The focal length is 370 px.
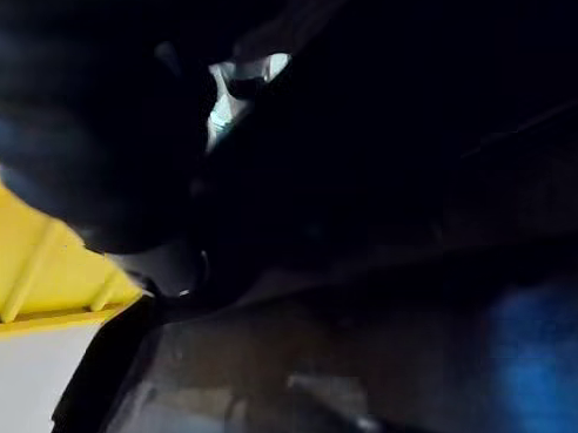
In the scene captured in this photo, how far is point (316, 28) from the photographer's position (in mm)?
78

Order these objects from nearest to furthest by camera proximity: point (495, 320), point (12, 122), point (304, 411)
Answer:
point (12, 122) → point (495, 320) → point (304, 411)

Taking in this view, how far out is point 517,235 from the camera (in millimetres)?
83

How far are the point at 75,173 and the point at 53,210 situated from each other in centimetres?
1.7

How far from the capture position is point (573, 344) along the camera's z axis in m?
0.07

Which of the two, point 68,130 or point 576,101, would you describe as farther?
point 576,101

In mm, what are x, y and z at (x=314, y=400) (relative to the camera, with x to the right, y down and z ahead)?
(7, 52, 100)

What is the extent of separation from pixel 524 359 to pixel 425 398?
0.02 m

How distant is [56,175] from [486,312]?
89 mm

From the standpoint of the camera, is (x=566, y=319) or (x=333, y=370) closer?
(x=566, y=319)

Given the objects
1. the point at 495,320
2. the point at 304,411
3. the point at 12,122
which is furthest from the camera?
the point at 304,411

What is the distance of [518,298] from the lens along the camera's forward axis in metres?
0.08

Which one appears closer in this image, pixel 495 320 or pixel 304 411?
pixel 495 320

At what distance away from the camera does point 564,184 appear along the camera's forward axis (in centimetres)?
8.0

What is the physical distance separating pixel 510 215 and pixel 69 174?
0.09 meters

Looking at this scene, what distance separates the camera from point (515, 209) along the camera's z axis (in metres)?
0.08

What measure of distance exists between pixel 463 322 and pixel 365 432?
0.120 feet

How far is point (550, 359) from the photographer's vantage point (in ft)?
0.23

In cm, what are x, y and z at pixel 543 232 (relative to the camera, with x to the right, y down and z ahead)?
(5.3, 0.4, 8.0)

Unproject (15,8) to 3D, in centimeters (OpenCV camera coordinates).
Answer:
(-3.2, -2.5, 4.4)

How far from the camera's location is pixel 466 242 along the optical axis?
0.09 m

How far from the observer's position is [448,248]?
91 millimetres
